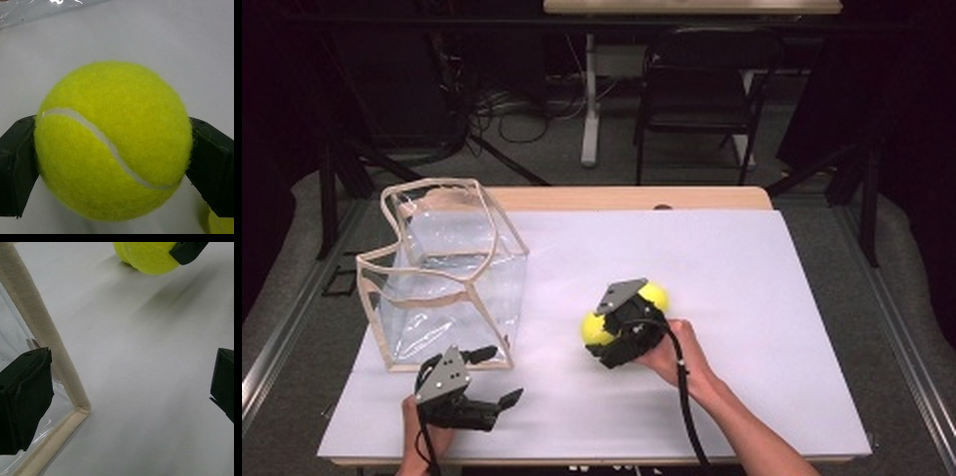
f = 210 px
**Which sits in front relative to the camera, pixel (101, 47) or the fuzzy yellow-green tennis ball seen at (112, 139)?**
the fuzzy yellow-green tennis ball seen at (112, 139)

**Tell me if pixel (230, 33) is nearer to the camera than 0.5m. Answer yes or no.**
yes

**So is pixel (162, 156) further from the camera than 0.04m, would you say? Answer yes or no.**
yes

**Compute the depth of pixel (102, 166) in camera coordinates. Give it in metres. No need to be exact.**
around 0.07m

**Estimate the true distance between the fuzzy yellow-green tennis ball seen at (112, 139) and pixel (165, 99). Give it in metres. No need to be exact.**
around 0.02m

**Tell me the distance from the viewpoint to pixel (212, 214). Give it in metres. No need to be exact.**
around 0.14m

